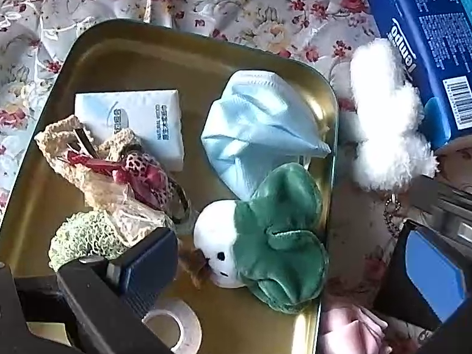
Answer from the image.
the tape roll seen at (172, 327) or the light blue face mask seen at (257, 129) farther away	light blue face mask
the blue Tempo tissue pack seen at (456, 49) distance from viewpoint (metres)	0.332
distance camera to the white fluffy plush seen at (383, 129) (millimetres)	317
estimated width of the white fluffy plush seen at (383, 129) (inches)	2.0
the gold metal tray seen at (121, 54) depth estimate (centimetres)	33.3
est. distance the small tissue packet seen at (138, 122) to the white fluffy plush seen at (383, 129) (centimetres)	16.8
